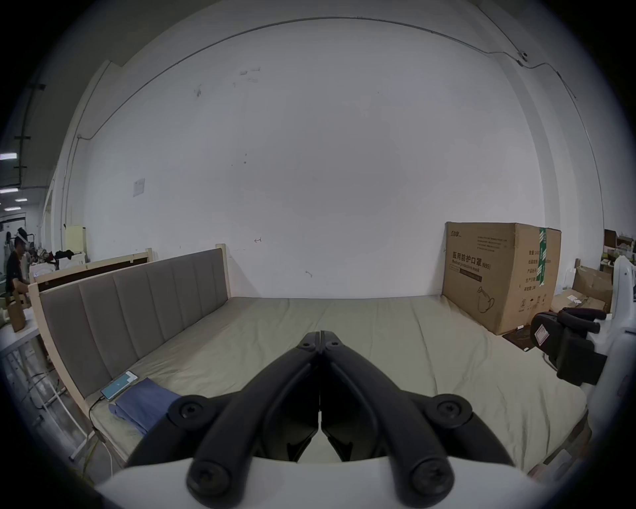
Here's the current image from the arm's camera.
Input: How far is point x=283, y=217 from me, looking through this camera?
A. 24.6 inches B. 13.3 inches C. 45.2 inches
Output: C.
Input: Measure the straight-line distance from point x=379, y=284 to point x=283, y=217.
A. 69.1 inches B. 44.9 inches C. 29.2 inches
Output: C.
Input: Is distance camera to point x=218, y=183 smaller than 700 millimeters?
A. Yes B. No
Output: B.
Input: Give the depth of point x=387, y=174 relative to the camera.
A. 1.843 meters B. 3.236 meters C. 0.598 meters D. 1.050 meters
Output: D.
